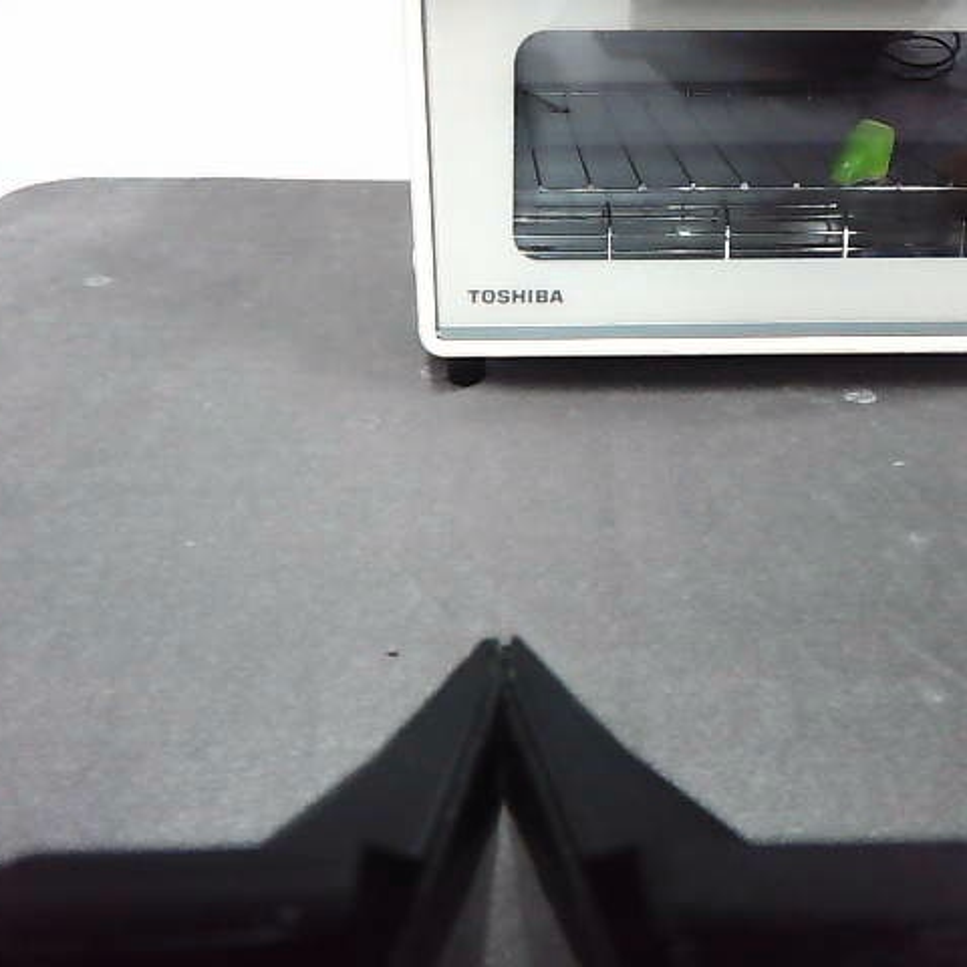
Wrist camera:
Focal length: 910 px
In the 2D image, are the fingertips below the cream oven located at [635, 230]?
yes
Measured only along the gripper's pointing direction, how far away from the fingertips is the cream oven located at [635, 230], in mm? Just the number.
283
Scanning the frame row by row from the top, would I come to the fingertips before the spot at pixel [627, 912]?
yes
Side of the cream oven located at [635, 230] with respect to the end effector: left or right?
right
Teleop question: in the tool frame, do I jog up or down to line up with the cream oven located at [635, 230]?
up
